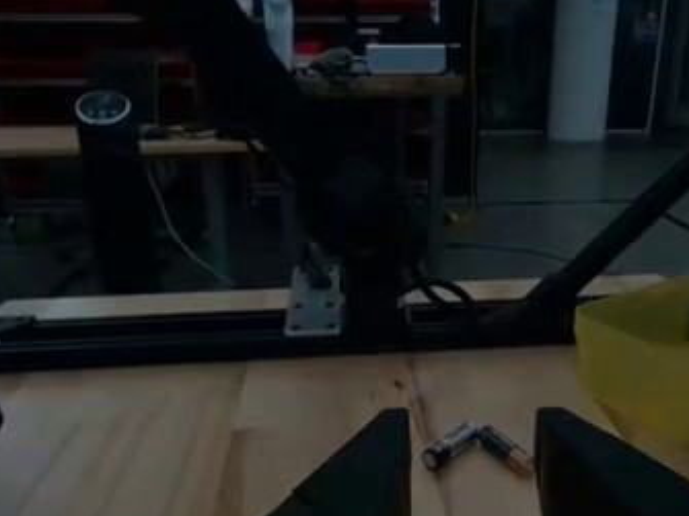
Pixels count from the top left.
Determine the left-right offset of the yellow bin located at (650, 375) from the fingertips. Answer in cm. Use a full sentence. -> Laterally, the yellow bin located at (650, 375) lies away from the gripper tips by 15.2 centimetres right.
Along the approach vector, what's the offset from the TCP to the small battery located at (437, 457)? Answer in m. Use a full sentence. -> The forward offset of the small battery located at (437, 457) from the gripper's fingertips along the gripper's pointing direction is 0.280 metres.
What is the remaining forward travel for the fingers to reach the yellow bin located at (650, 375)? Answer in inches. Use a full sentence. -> The forward distance from the fingertips along the approach axis to the yellow bin located at (650, 375) is 12.8 inches.
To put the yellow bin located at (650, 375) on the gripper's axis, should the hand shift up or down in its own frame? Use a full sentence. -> To aim directly at the yellow bin located at (650, 375), the end effector must shift, in its own frame, down.
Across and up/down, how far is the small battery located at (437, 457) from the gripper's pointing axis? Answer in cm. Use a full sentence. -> To center the small battery located at (437, 457) on the tool axis, the gripper moves 0.2 centimetres right and 17.4 centimetres down.
